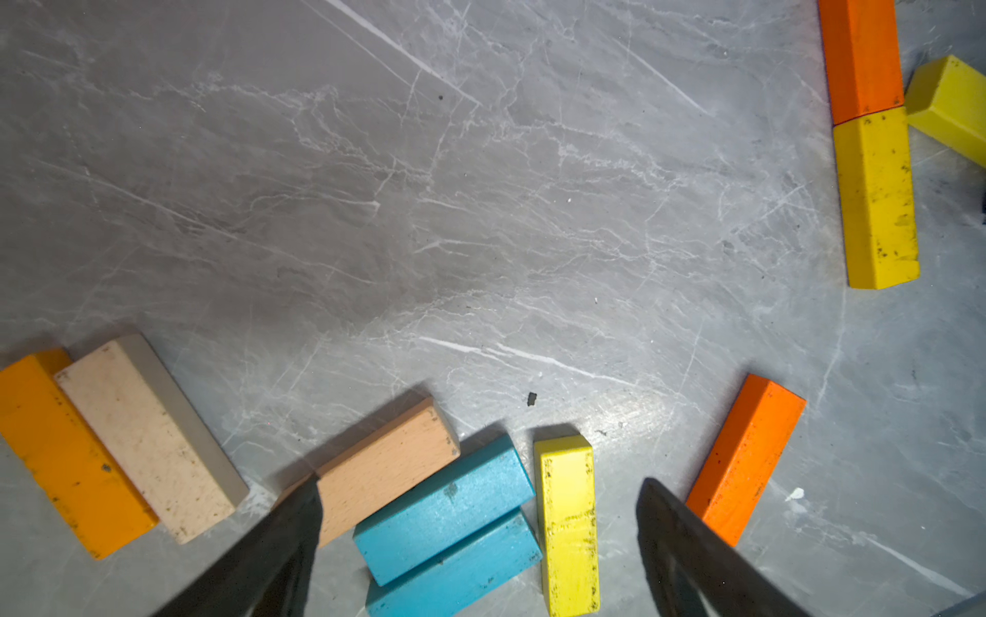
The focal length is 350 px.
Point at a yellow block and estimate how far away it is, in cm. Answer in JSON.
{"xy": [871, 138], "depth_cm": 18.7}
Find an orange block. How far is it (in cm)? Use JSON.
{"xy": [765, 412], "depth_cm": 19.4}
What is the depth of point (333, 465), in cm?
16.8
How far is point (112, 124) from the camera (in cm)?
15.4
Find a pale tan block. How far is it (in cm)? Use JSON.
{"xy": [121, 388], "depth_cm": 15.0}
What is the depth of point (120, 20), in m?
0.15
